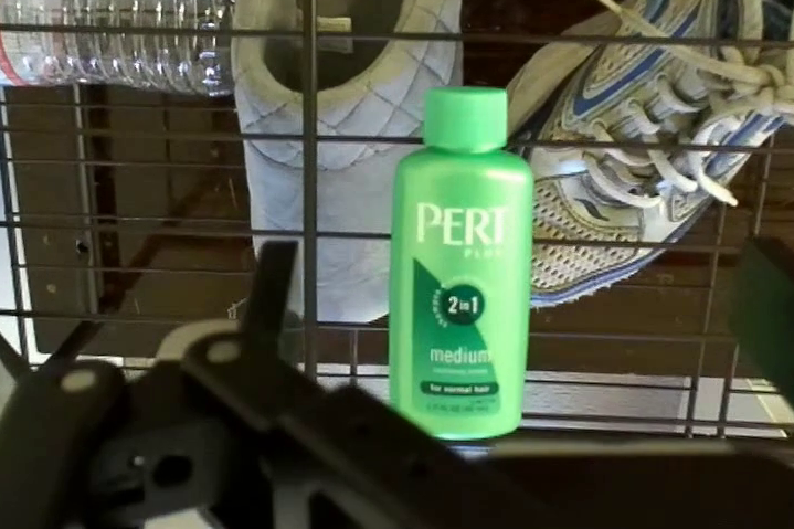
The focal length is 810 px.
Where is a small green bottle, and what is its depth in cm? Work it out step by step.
Pixel: (459, 249)
Opposite edges: (391, 261), (530, 265)
Apparent size = sqrt((530 - 391)^2 + (265 - 261)^2) = 139 px
True size ≈ 3.8 cm
Distance = focal length * true size / apparent size = 810 * 3.8 / 139 = 22.1 cm
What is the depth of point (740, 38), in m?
0.28
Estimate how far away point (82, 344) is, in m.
0.60
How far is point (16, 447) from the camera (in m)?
0.09
